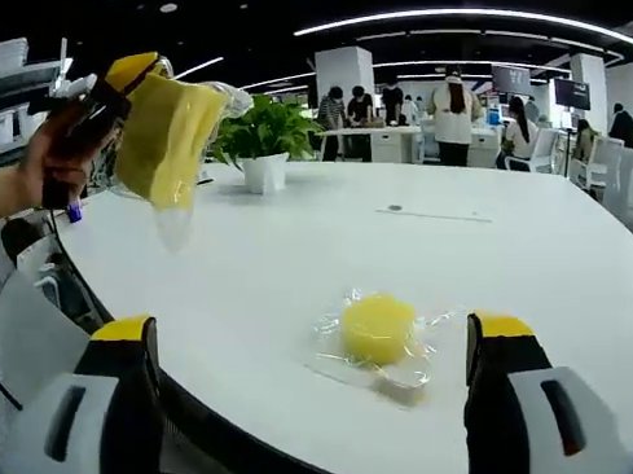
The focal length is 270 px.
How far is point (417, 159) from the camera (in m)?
3.273
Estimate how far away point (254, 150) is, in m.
0.852
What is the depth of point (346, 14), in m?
3.521
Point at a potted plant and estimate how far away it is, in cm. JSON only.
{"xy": [268, 136], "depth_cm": 83.4}
